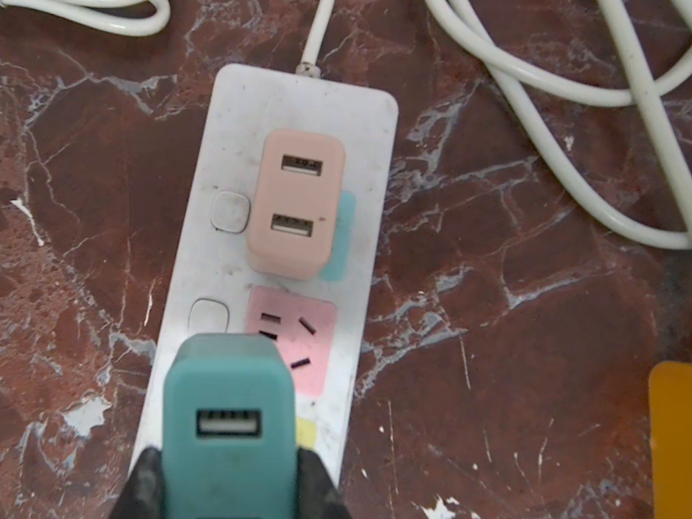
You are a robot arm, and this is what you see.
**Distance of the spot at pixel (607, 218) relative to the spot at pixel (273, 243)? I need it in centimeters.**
16.5 cm

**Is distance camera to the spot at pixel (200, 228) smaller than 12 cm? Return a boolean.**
False

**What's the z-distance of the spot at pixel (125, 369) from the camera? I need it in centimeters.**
19.3 cm

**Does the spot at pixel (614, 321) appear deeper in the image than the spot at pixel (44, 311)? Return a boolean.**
True

